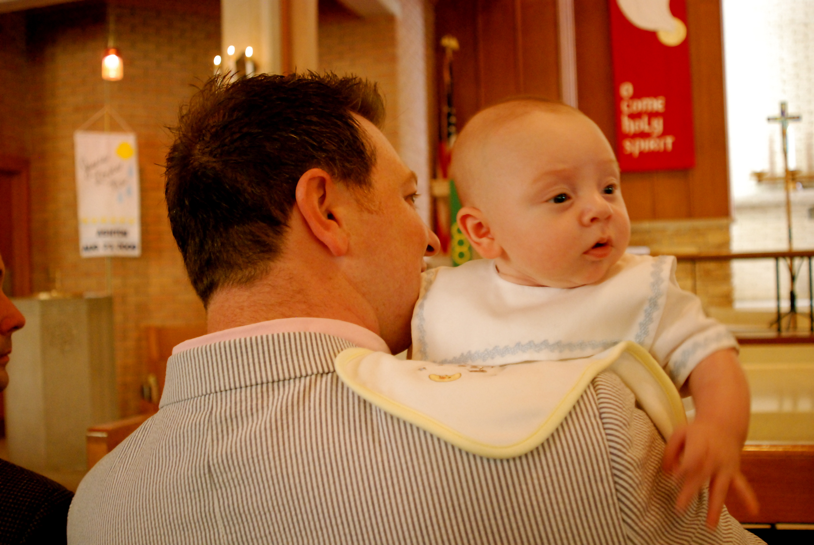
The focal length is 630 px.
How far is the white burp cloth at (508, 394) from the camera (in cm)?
65.1
